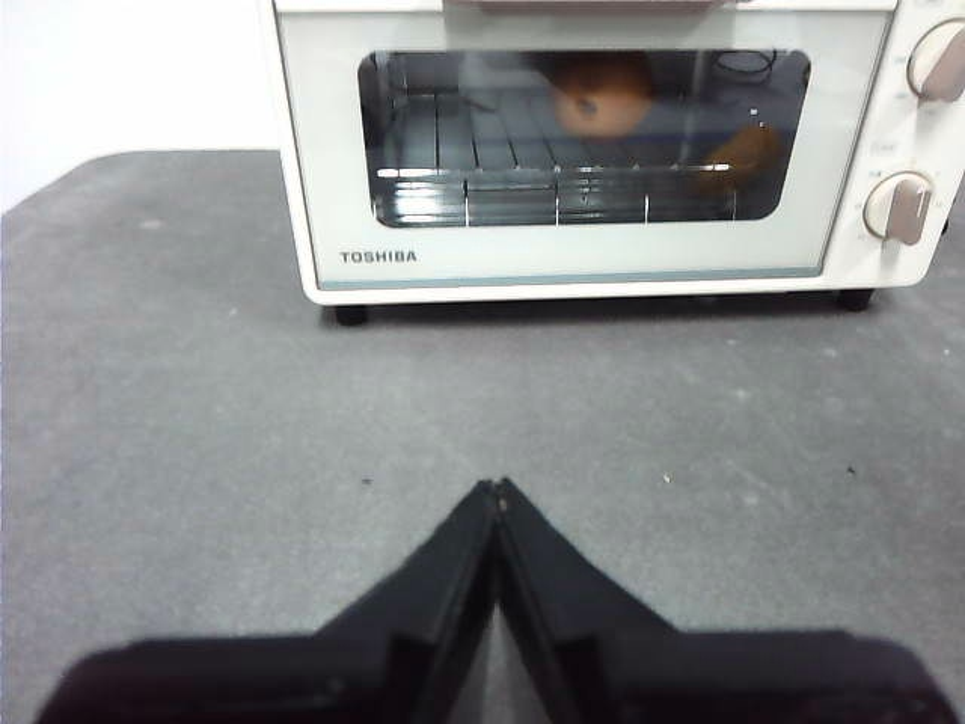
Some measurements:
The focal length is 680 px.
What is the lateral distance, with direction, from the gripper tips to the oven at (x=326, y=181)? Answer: left 3.5 inches
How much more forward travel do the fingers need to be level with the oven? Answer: 10.3 inches
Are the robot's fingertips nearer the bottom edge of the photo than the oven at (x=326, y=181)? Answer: yes
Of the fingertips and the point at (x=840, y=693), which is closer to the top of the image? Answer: the fingertips
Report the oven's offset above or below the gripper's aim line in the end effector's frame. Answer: up 1.4 inches
